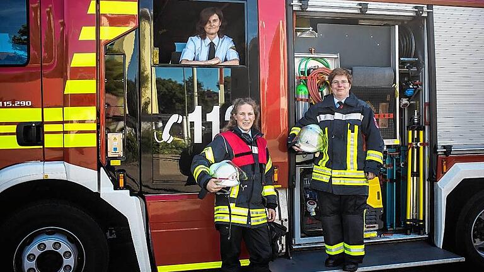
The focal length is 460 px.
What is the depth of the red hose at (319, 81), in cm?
460.2
